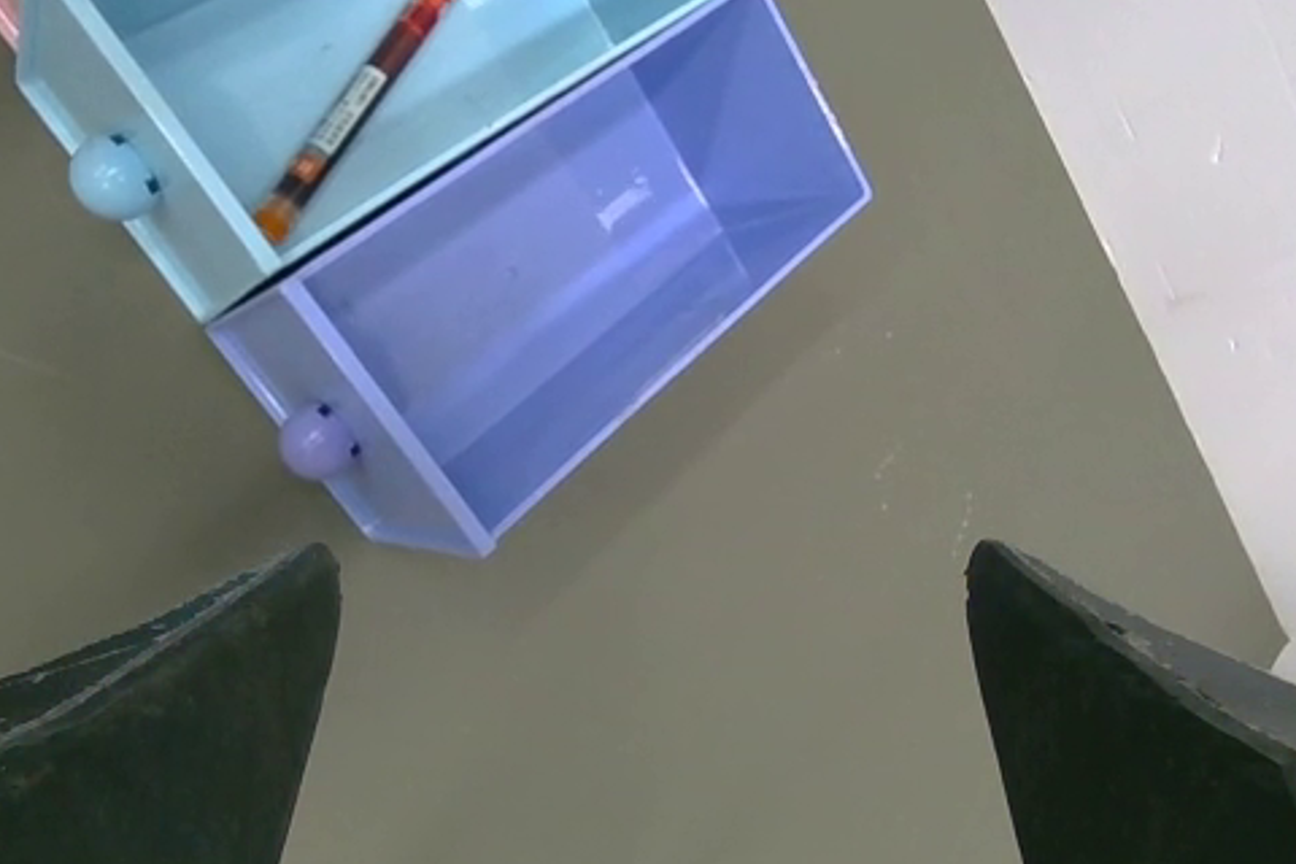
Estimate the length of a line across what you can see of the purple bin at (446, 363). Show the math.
Real span ≈ 18.0 cm
Edge pixels: (298, 471), (835, 123)
Span in pixels = √((835 − 298)² + (471 − 123)²) = 640 px
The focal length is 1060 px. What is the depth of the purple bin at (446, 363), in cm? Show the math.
Depth = focal length × real span / span in pixels = 1060 × 18.0 / 640 = 29.8 cm
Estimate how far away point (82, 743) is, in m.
0.084
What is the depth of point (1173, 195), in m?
0.468
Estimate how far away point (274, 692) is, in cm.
12.5
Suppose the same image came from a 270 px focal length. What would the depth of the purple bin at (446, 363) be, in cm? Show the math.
Depth = focal length × real span / span in pixels = 270 × 18.0 / 640 = 7.6 cm
